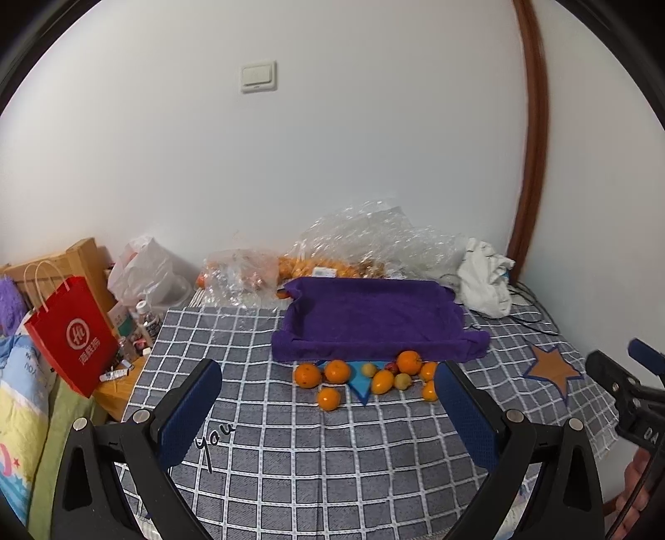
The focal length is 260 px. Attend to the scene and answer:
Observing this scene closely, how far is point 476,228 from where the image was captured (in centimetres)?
67.7

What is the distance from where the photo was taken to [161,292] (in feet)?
1.89

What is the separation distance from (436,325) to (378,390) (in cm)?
21.2

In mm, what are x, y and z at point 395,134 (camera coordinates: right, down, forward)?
(167, -381, 539)

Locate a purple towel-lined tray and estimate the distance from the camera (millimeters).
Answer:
(374, 320), 505 millimeters

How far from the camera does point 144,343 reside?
0.58 metres

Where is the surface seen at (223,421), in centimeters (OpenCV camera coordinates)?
(-15.0, 19.3, 31.1)

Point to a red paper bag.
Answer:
[73, 337]

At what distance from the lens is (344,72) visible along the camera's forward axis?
0.45 meters

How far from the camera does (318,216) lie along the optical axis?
0.65 meters

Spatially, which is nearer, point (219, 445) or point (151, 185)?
point (219, 445)

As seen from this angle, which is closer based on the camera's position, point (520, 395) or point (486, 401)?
point (486, 401)

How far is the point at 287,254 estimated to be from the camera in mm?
646

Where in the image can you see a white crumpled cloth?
[486, 278]

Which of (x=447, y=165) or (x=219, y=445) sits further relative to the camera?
(x=447, y=165)

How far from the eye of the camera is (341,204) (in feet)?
2.08

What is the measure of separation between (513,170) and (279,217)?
2.367ft

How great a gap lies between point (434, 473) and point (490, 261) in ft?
1.62

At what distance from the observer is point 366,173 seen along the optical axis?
594 mm

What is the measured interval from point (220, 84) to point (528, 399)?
0.94 metres
